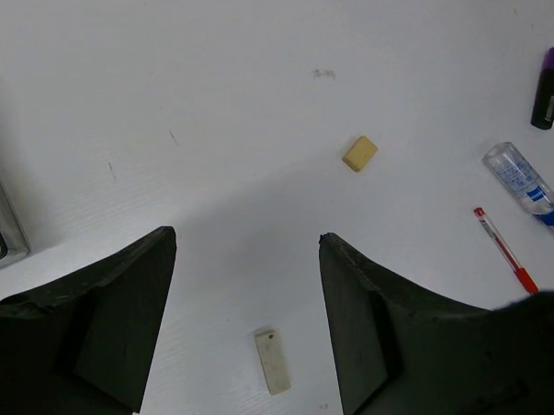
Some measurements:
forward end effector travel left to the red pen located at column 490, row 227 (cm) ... 15
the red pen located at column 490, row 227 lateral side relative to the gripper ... right
